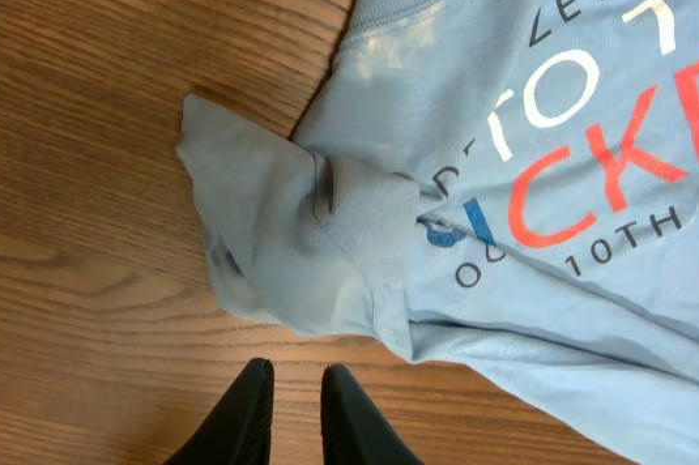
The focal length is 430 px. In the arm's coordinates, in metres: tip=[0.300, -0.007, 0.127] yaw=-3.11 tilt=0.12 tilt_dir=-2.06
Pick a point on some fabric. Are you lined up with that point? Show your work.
Fabric: pixel (474, 222)
Spot straight below the gripper: (284, 215)
Error right in the image ≈ 0.105 m
Error up in the image ≈ -0.010 m
Image right, in the arm's axes = (cos(yaw), sin(yaw)) = (cos(-3.11), sin(-3.11)) = (-1.000, -0.032)
Image up, in the arm's axes = (-sin(yaw), cos(yaw)) = (0.032, -1.000)
Move = error right * image right + error up * image up = 0.105 * (-1.000, -0.032) + (-0.010) * (0.032, -1.000) = (-0.105, 0.007) m
Goal = tip + move = (0.300, -0.007) + (-0.105, 0.007) = (0.195, 0.000) m
Distance to move = sqrt((-0.105)^2 + 0.007^2) = 0.105 m
Lined up (within 0.02 m)? 0.105 >= 0.02, so no
